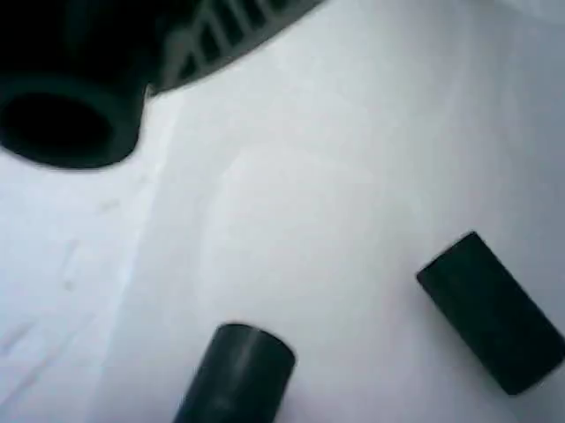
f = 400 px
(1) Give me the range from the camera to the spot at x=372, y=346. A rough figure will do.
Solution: approx. 10 cm
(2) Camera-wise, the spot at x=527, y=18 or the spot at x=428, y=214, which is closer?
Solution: the spot at x=428, y=214
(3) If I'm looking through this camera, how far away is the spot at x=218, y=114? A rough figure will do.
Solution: approx. 11 cm
